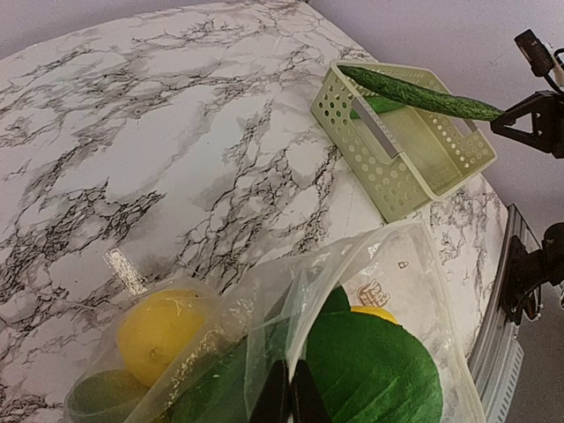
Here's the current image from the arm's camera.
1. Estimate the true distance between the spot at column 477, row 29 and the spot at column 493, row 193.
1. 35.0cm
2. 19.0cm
1
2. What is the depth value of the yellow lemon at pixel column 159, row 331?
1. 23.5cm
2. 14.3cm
2
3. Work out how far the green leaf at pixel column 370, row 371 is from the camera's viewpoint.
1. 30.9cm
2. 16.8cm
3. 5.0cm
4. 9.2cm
4
